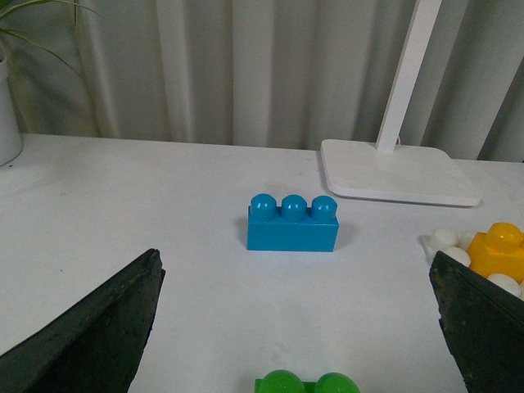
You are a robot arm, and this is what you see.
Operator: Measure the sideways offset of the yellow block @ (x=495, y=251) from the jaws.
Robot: Maybe 213 millimeters to the right.
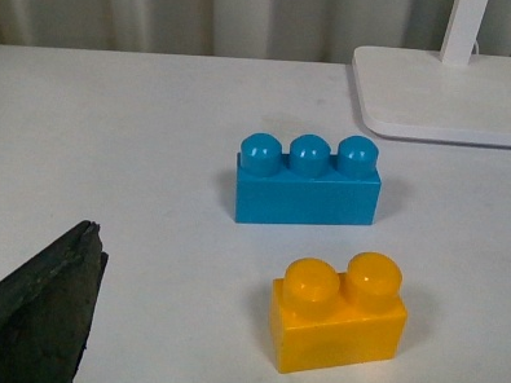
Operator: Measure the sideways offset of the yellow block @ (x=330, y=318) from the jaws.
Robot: Maybe 23 millimeters to the right.
